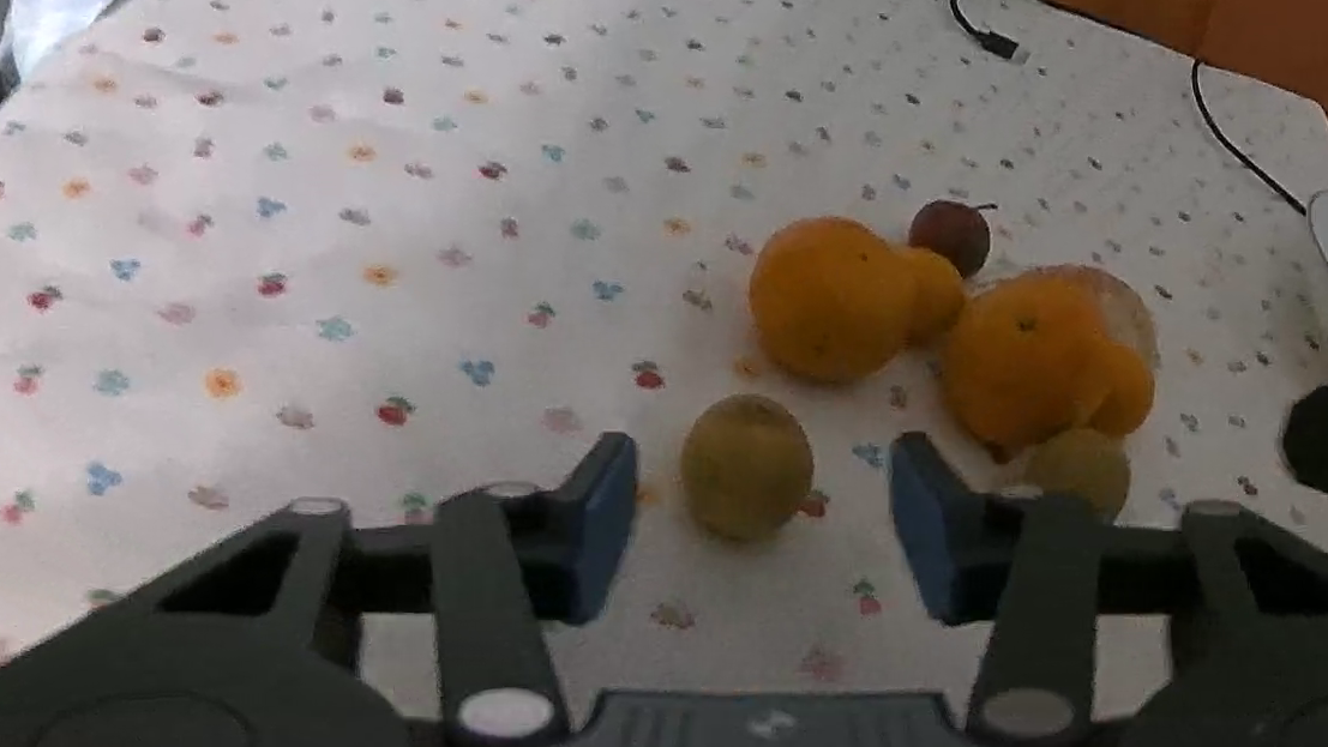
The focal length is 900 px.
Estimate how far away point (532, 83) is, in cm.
28.3
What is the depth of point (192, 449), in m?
0.142
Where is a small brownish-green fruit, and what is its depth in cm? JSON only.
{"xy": [749, 455], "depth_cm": 16.2}
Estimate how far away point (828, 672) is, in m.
0.154
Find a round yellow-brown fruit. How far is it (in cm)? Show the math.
Pixel: (835, 291)
Edge pixels: (817, 382), (845, 219)
Size in pixels = sqrt((845 - 817)^2 + (382 - 219)^2) = 165 px
Actual size ≈ 3.9 cm
Distance = focal length * actual size / size in pixels = 900 * 3.9 / 165 = 21.3 cm
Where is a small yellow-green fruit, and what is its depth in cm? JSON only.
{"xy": [1088, 465], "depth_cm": 18.9}
